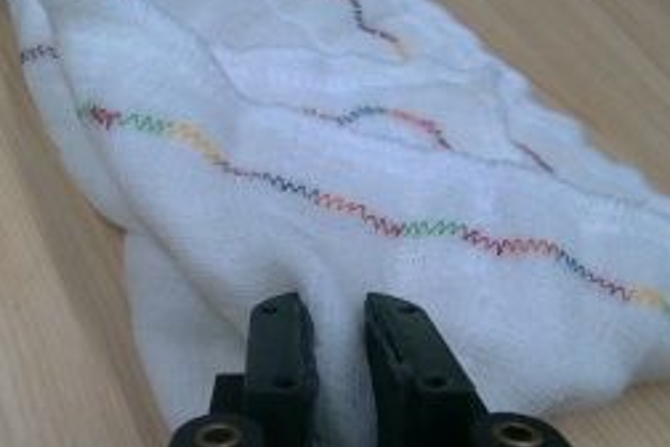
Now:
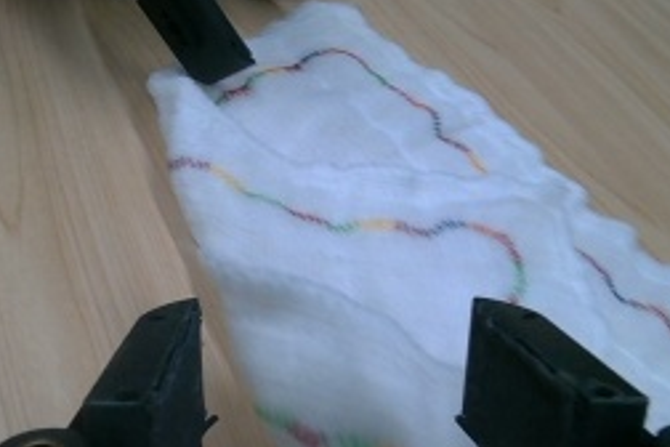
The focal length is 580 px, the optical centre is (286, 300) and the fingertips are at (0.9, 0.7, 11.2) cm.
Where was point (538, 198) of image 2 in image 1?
[469, 83]
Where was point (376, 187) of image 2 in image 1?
[279, 71]
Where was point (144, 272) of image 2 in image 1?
out of view
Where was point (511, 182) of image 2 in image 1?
[440, 67]
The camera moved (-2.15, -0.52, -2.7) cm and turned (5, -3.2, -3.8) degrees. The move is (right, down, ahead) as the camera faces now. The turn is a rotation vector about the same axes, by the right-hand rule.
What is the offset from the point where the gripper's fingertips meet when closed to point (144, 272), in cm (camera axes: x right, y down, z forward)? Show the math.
Same point in image 1: out of view, so can't triangulate
Depth by eye ≈ 17.7 cm
Right of the camera = (x − centre x) × depth / focal length = (144 − 286) × 17.7 / 580 = -4.3 cm
Down from the camera = (y − centre y) × depth / focal length = (272 − 300) × 17.7 / 580 = -0.9 cm
Offset = (right, down, depth) − fingertips = (-4.3, -0.9, 17.7) − (0.9, 0.7, 11.2) = (-5.2, -1.6, 6.5) cm
If I closed now, would that point be between the fingertips? no
